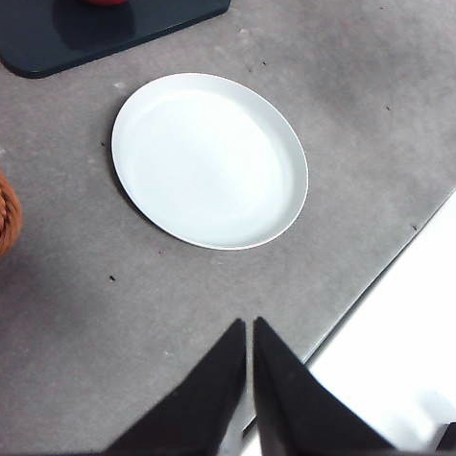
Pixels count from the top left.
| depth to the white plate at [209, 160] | 41.6 centimetres |
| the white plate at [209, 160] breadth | 18.8 centimetres |
